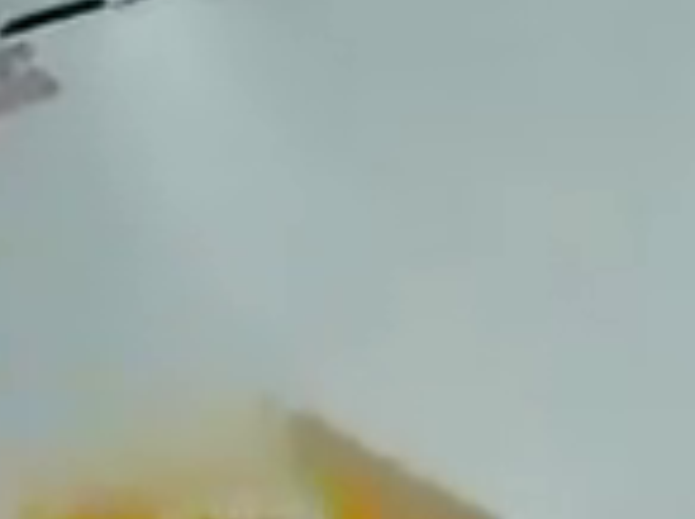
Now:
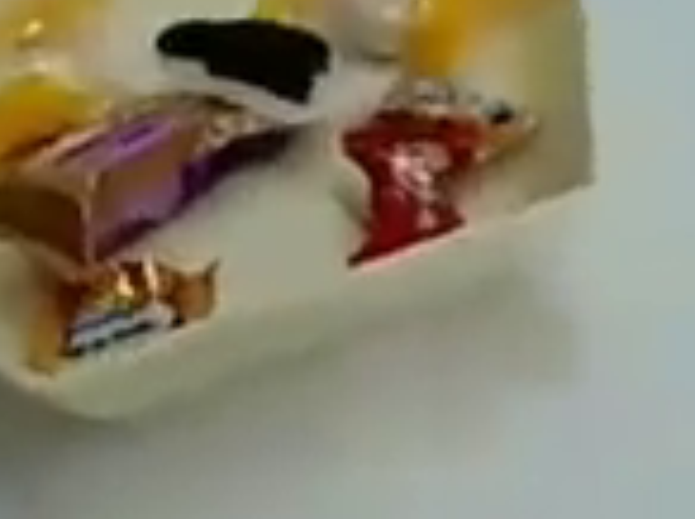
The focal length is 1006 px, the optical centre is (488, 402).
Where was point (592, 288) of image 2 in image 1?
out of view
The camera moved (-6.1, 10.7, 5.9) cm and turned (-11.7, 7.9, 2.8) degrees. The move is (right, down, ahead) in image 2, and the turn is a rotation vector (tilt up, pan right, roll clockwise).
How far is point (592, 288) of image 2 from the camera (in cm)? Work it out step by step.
Match in image 1: out of view, so can't triangulate
Depth by eye ~ 22.8 cm
